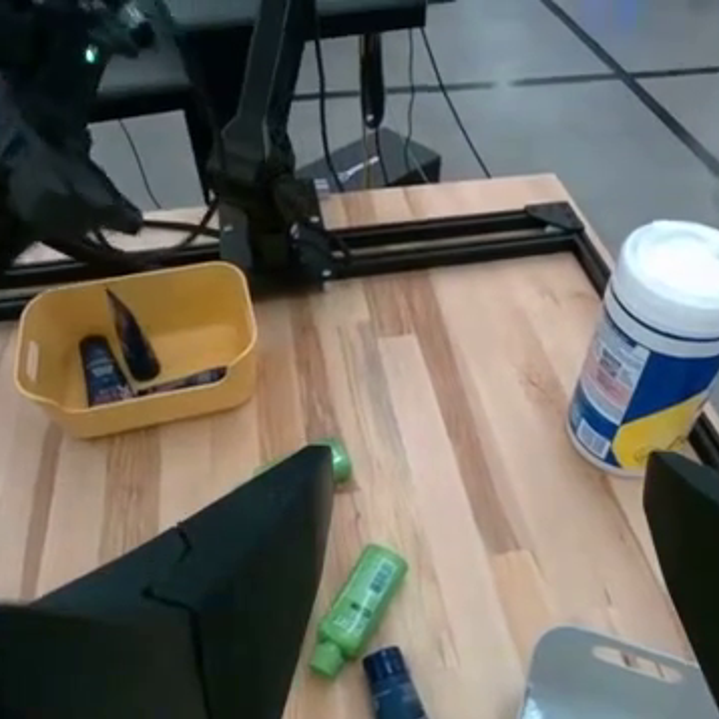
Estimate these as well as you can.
Q: Give the two-axis move, ignoring depth, that centers the gripper on the green bottle at (358, 609). A rough figure will do.
A: Pointing the fingers straight at the green bottle at (358, 609) calls for a shift of 3 inches left and 11 inches down.
Q: If the end effector travels 20 inches straight along where it's pointed, does it stop short of the green bottle at (358, 609)? Answer yes or no.
A: No
